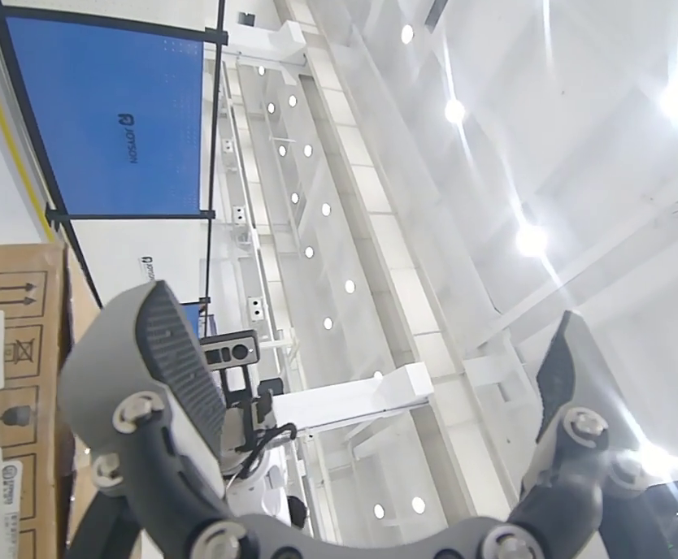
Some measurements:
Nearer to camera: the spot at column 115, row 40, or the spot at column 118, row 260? the spot at column 115, row 40
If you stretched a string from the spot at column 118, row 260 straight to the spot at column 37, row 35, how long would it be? approximately 1.76 m
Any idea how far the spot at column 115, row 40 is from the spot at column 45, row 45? approximately 0.33 m
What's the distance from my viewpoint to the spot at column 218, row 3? approximately 2.03 m
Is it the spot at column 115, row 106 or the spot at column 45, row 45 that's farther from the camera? the spot at column 115, row 106
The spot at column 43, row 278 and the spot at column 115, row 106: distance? approximately 2.54 m
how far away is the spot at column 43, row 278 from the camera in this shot approximately 0.26 m
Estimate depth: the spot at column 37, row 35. approximately 1.92 m
